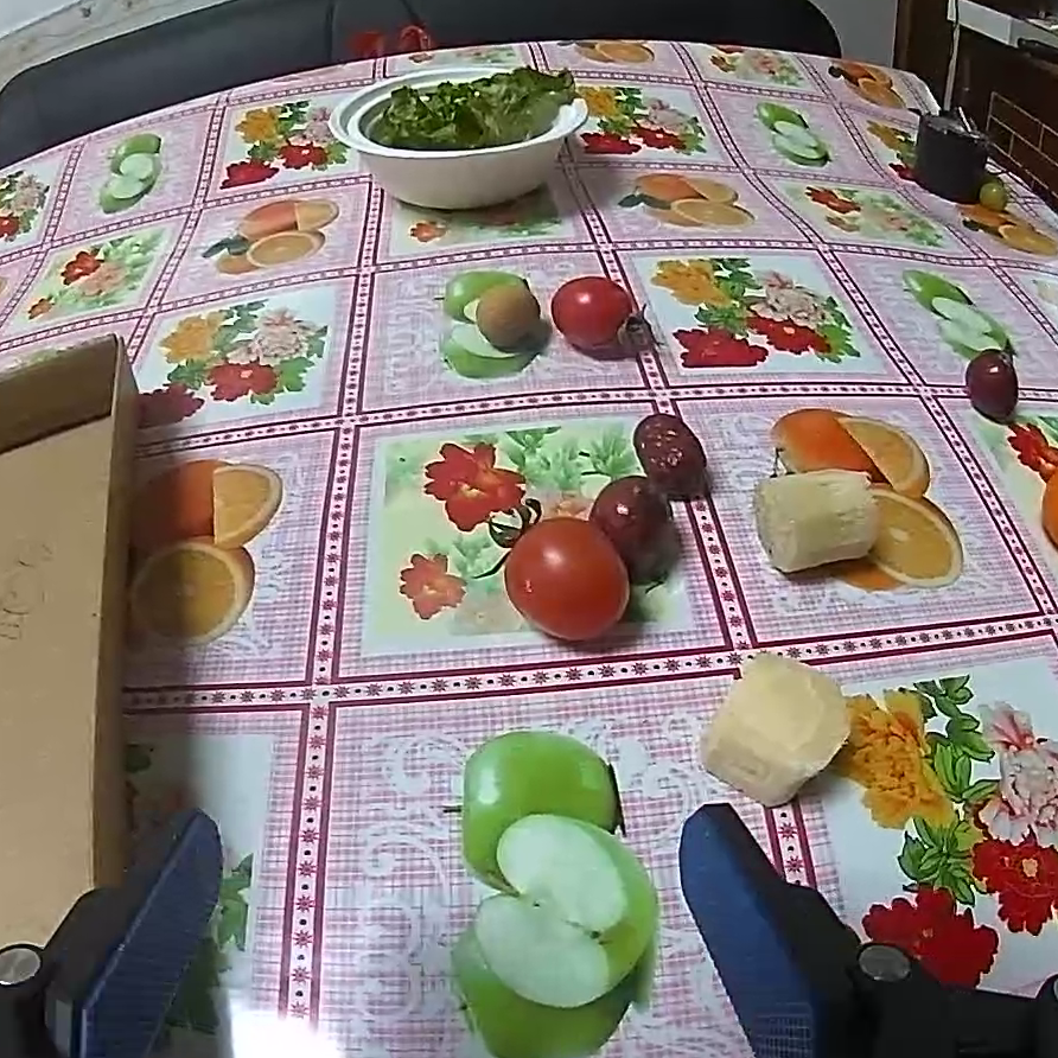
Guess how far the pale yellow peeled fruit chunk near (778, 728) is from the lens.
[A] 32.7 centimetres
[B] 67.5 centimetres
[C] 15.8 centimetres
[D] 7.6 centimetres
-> C
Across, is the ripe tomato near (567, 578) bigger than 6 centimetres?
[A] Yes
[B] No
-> B
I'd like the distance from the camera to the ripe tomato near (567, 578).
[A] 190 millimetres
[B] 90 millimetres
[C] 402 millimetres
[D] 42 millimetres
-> A
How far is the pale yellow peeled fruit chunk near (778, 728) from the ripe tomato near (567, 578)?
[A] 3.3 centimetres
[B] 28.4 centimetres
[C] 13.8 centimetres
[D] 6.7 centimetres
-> D
